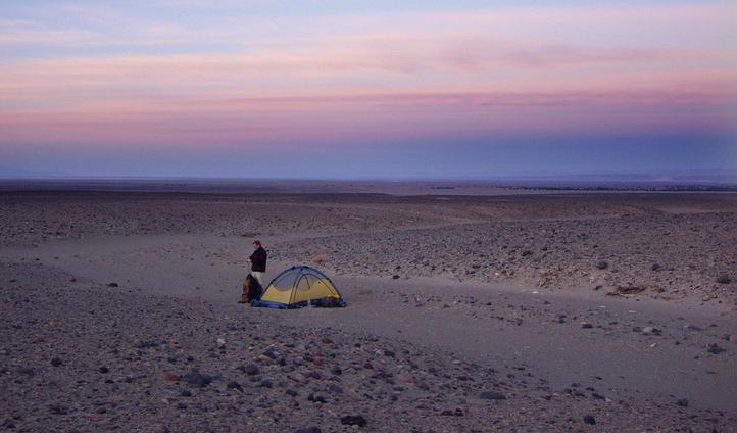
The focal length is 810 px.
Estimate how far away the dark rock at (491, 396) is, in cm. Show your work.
Endpoints: (479, 394), (505, 396)
Real size ≈ 35.7 cm
Apparent size = √((505 − 479)² + (396 − 394)²) = 26 px
Depth = focal length × real size ÷ apparent size = 810 × 35.7 ÷ 26 = 1112.2 cm
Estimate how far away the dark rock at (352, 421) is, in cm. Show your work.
Endpoints: (340, 420), (367, 420)
Real size ≈ 30.0 cm
Apparent size = 367 − 340 = 27 px
Depth = focal length × real size ÷ apparent size = 810 × 30.0 ÷ 27 = 900.0 cm
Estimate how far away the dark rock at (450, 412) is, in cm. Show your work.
Endpoints: (440, 413), (464, 411)
Real size ≈ 29.0 cm
Apparent size = √((464 − 440)² + (413 − 411)²) = 24 px
Depth = focal length × real size ÷ apparent size = 810 × 29.0 ÷ 24 = 978.8 cm
